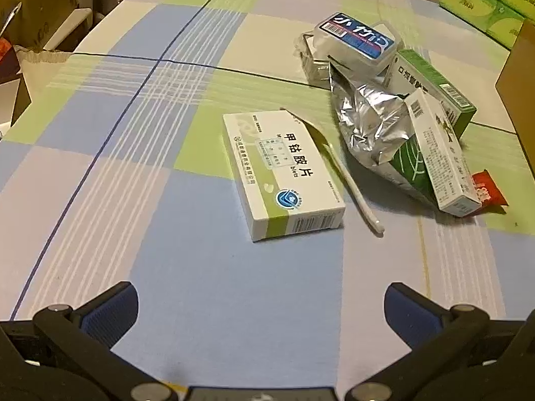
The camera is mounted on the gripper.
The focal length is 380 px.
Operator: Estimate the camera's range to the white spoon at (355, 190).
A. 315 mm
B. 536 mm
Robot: A.
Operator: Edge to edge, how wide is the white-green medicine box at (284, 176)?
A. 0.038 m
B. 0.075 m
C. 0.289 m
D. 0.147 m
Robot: B.
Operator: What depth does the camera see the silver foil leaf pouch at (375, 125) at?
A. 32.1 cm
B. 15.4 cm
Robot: A.
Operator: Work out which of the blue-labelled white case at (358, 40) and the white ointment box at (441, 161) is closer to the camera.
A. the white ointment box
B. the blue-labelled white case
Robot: A.
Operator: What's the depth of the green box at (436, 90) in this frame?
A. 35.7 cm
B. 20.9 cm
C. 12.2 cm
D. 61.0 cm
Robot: A.
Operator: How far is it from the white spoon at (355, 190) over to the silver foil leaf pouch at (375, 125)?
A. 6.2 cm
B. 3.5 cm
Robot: A.
